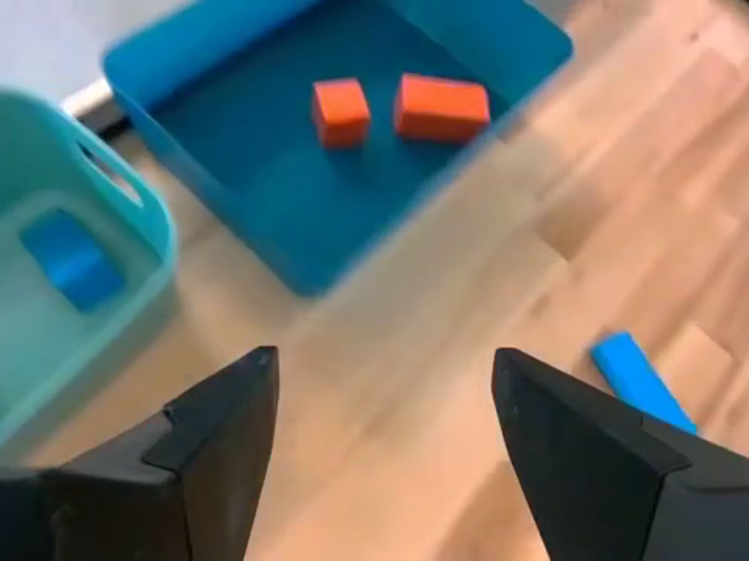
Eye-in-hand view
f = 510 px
How long is the small blue cube block at pixel (81, 271), measured along its longest visible side?

~6.2 cm

How much jaw opening does the small blue cube block at pixel (81, 271) require?

~3.1 cm

